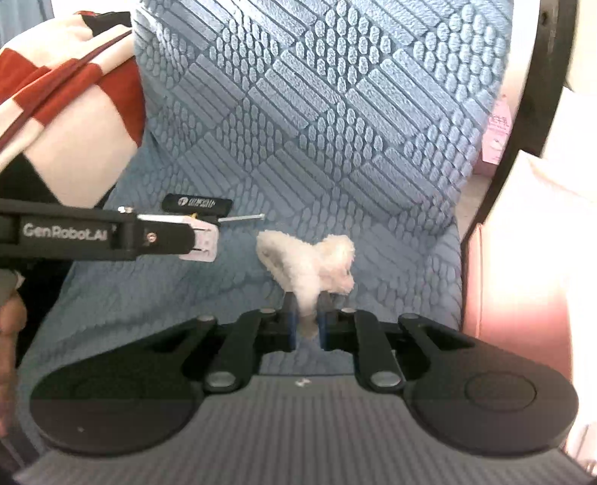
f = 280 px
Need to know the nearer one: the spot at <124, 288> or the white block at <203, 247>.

white block at <203, 247>

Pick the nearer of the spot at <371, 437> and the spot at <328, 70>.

spot at <371, 437>

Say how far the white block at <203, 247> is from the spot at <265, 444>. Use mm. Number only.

157

